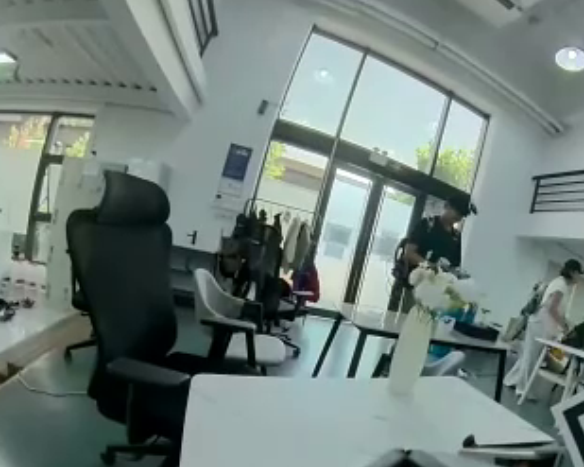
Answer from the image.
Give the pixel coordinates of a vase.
(412, 339)
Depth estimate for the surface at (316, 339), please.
3.28 meters
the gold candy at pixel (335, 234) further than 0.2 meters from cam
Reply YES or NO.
not in this picture
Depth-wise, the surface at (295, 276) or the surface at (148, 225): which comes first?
the surface at (148, 225)
